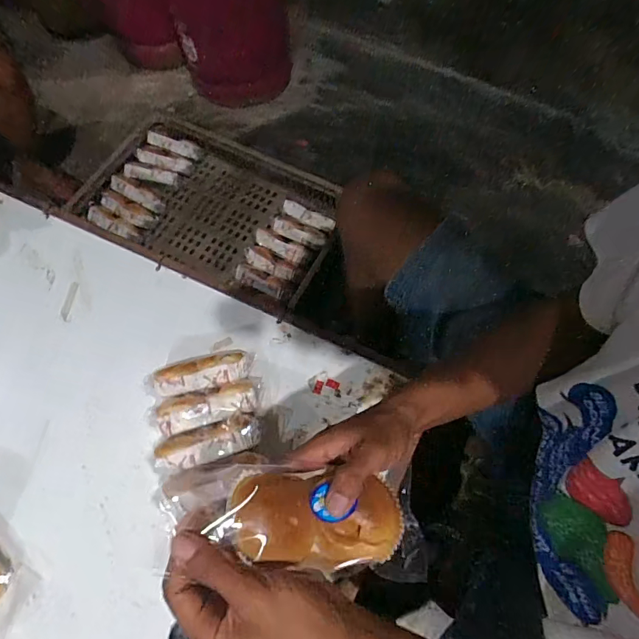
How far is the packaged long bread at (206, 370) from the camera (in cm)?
64.0
